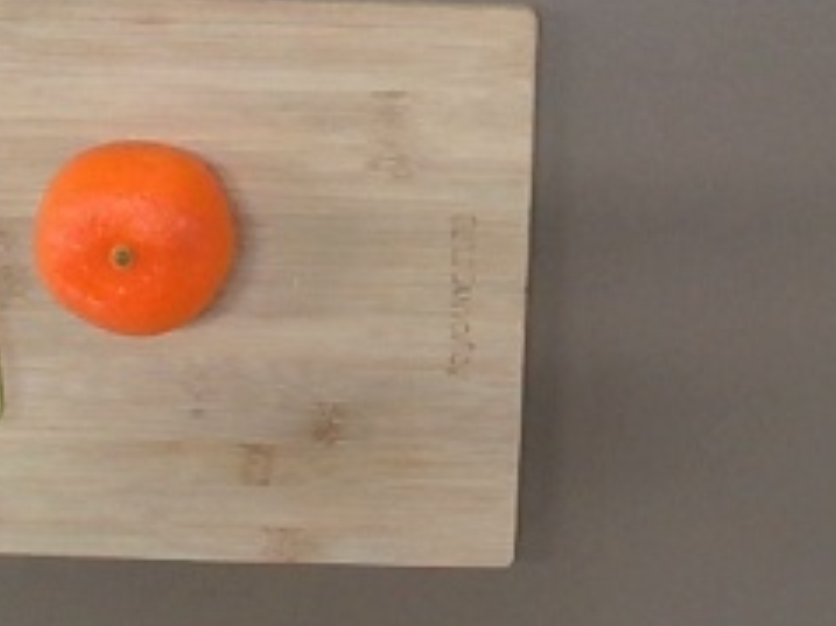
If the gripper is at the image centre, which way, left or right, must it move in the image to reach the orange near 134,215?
Left
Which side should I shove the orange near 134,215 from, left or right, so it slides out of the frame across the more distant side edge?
Left
